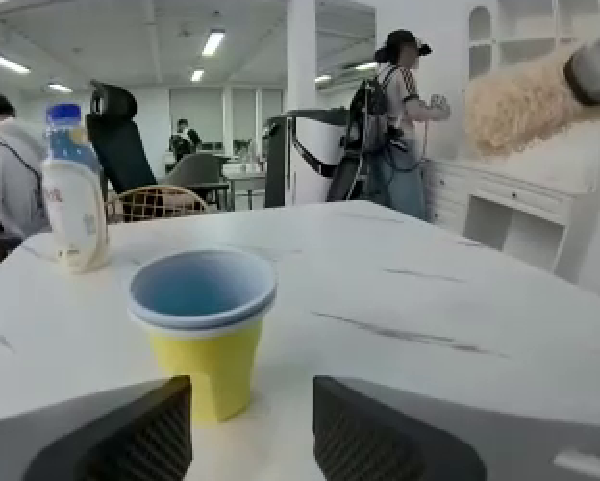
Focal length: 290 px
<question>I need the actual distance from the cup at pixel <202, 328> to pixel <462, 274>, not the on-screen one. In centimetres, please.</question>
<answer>33.5 cm</answer>
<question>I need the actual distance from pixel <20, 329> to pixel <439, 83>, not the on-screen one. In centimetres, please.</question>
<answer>284.4 cm</answer>
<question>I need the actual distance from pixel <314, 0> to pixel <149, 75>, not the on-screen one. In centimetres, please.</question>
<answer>369.9 cm</answer>
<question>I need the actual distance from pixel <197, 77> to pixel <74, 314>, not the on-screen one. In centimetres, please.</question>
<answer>559.2 cm</answer>
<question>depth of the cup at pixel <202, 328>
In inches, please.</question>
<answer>4.3 in</answer>
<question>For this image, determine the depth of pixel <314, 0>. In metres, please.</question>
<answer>2.476 m</answer>
